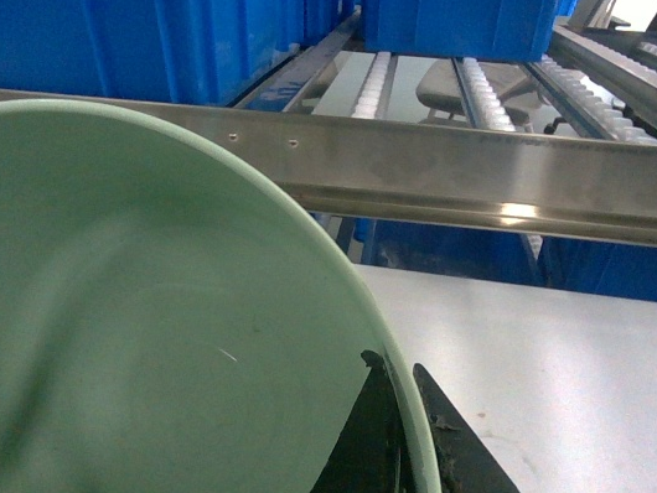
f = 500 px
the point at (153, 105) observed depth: 0.47 m
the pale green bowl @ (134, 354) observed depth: 0.12 m
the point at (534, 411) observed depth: 0.42 m
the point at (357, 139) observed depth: 0.46 m
